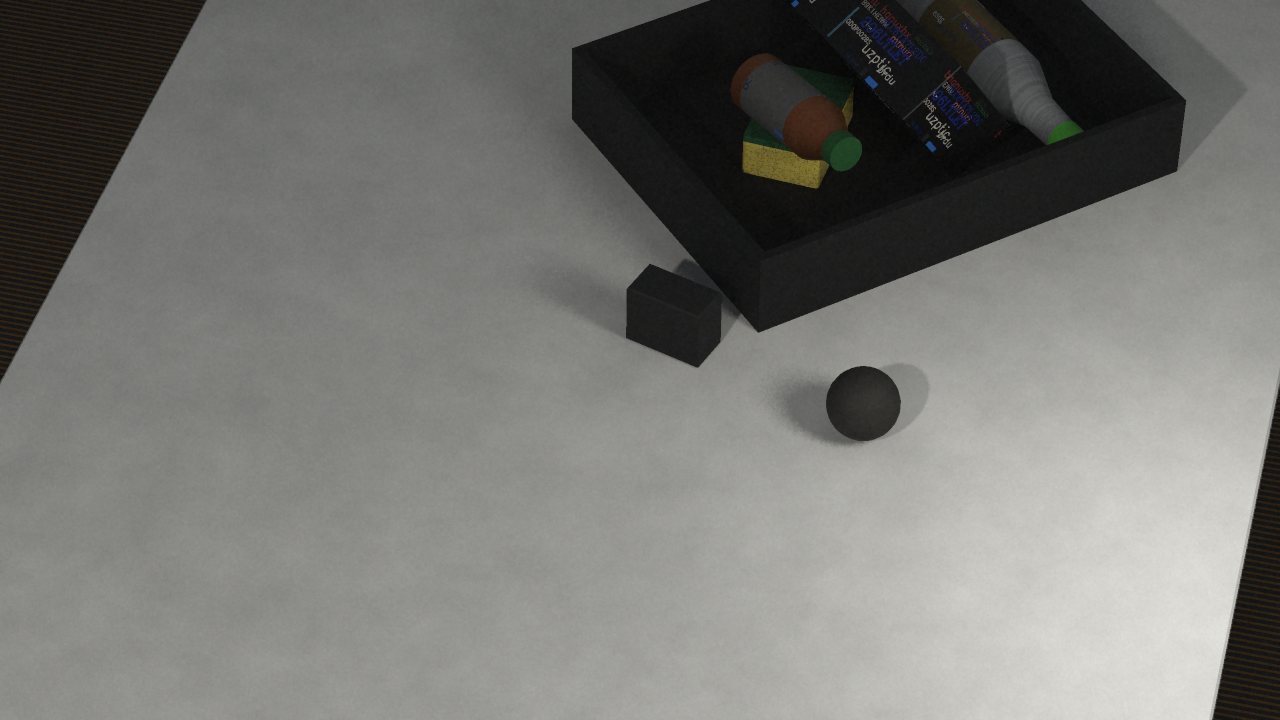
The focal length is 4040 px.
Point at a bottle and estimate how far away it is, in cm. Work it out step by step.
Pixel: (995, 64)
Edge pixels: (973, 80), (1017, 40)
Size in pixels = sqrt((1017 - 973)^2 + (80 - 40)^2) = 59 px
True size: about 4.9 cm
Depth = focal length * true size / size in pixels = 4040 * 4.9 / 59 = 335.5 cm
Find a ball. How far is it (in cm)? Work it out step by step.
Pixel: (863, 403)
Edge pixels: (837, 430), (889, 377)
Size in pixels = sqrt((889 - 837)^2 + (430 - 377)^2) = 74 px
True size: about 5.6 cm
Depth = focal length * true size / size in pixels = 4040 * 5.6 / 74 = 305.7 cm
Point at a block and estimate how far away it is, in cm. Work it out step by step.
Pixel: (673, 315)
Edge pixels: (626, 295), (720, 335)
Size in pixels = sqrt((720 - 626)^2 + (335 - 295)^2) = 102 px
True size: about 8.0 cm
Depth = focal length * true size / size in pixels = 4040 * 8.0 / 102 = 316.9 cm
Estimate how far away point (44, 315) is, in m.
3.169
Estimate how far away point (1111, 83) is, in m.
3.337
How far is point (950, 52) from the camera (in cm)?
334.9
